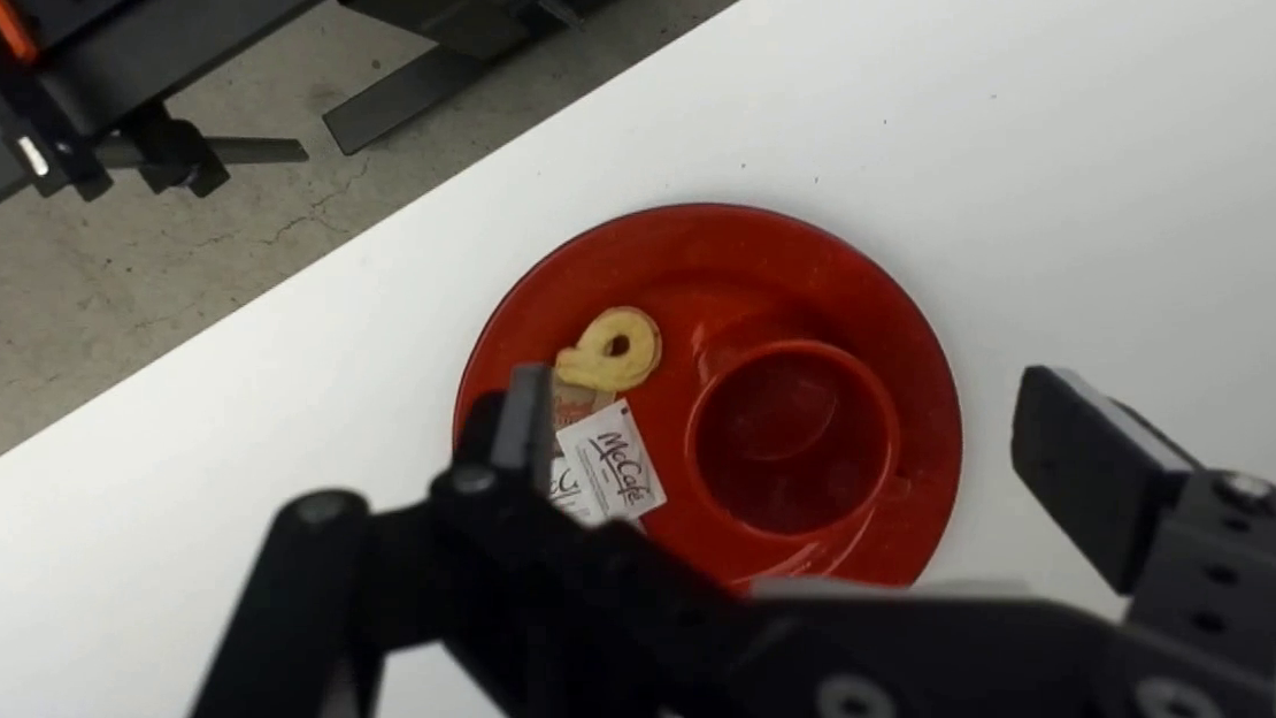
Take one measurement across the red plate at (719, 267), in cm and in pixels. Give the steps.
True size ≈ 24.6 cm
Edge pixels: (538, 263), (949, 513)
Apparent size = √((949 − 538)² + (513 − 263)²) = 481 px
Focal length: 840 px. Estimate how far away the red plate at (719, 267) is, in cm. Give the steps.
Distance = focal length × true size / apparent size = 840 × 24.6 / 481 = 43.0 cm
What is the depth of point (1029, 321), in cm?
43.2
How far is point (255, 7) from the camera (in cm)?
39.9
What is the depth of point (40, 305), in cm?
142.4
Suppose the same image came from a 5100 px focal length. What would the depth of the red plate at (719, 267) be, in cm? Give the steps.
Distance = focal length × true size / apparent size = 5100 × 24.6 / 481 = 260.8 cm
